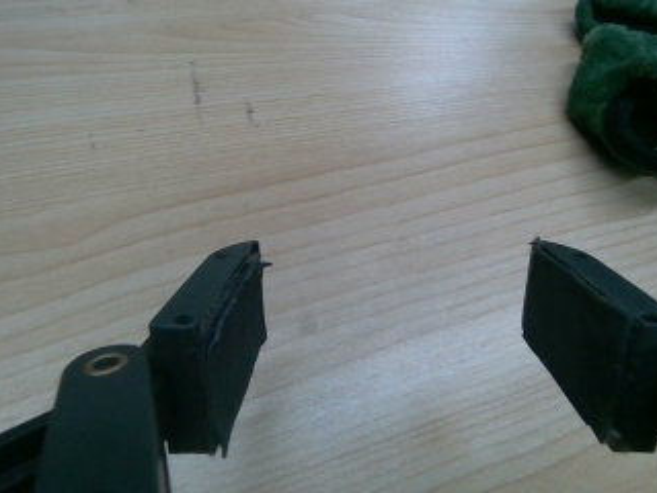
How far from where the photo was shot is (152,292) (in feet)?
0.493

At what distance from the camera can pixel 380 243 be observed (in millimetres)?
165

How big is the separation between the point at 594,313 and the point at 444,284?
0.269 feet

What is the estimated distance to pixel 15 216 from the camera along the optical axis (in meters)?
0.163

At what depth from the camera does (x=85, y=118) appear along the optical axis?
0.189 meters

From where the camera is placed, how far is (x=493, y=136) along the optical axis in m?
0.198

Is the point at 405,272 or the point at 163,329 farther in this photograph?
the point at 405,272

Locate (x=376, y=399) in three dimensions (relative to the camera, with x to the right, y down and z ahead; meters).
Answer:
(0.015, 0.047, 0.136)

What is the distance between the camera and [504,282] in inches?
6.27

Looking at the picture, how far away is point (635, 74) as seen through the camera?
180mm

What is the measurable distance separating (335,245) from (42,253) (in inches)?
3.96

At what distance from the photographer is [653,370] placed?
0.220 ft

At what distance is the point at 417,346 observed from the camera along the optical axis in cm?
14.5

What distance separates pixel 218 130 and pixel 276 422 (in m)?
0.120

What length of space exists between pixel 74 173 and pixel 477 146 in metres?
0.165

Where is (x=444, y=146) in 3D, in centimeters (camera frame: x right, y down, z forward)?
(5.1, -4.4, 19.3)

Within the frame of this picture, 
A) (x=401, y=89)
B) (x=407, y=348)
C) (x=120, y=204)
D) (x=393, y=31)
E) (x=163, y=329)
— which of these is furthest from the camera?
(x=393, y=31)

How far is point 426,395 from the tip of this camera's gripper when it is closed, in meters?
0.048

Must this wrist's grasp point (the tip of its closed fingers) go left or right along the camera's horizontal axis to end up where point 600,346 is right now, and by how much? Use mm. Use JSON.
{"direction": "right", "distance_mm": 32}

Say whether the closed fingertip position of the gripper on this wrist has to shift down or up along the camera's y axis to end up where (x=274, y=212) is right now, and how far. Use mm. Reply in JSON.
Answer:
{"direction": "up", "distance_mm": 20}

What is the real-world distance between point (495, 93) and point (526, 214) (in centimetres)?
7.3

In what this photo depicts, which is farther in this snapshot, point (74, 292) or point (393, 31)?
point (393, 31)

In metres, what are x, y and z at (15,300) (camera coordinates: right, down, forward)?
(-0.100, 0.017, 0.147)

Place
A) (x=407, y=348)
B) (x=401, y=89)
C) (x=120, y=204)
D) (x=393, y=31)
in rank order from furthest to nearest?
(x=393, y=31), (x=401, y=89), (x=120, y=204), (x=407, y=348)

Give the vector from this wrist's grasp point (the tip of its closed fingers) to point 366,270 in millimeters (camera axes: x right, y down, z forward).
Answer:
(-1, 1, 46)

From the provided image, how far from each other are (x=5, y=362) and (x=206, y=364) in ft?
0.338

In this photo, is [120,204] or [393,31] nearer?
[120,204]
